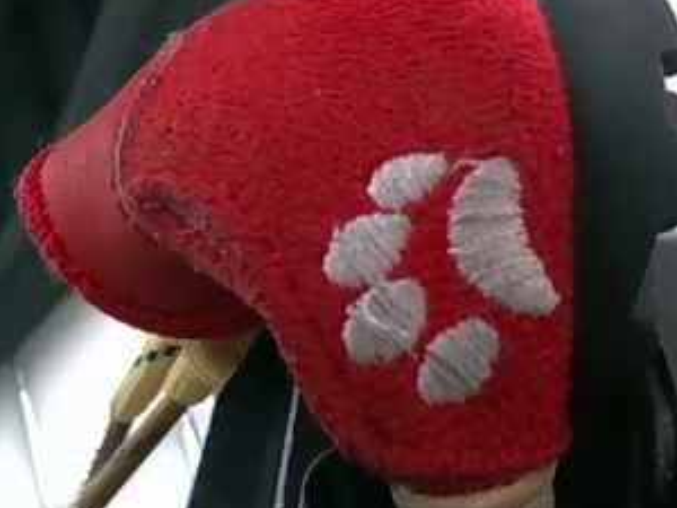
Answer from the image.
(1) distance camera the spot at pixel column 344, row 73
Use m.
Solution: 0.060 m
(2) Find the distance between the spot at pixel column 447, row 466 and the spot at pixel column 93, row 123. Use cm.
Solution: 4.3 cm
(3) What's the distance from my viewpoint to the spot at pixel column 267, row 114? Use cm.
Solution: 6.1 cm
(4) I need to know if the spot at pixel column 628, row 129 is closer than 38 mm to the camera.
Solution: Nope
